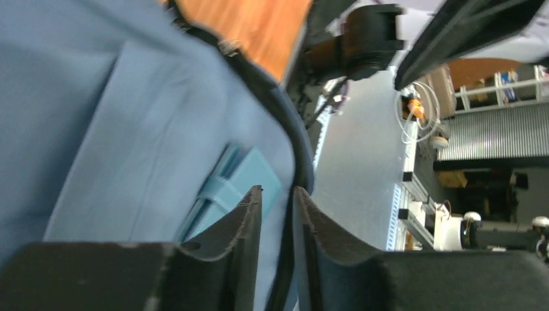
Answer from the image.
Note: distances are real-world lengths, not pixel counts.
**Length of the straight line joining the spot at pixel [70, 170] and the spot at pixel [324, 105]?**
41.5 centimeters

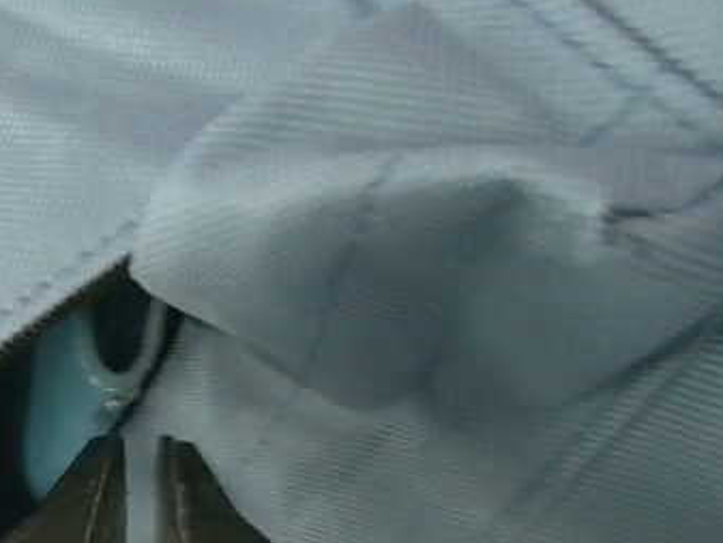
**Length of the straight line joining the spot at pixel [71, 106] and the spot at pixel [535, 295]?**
6.2 centimeters

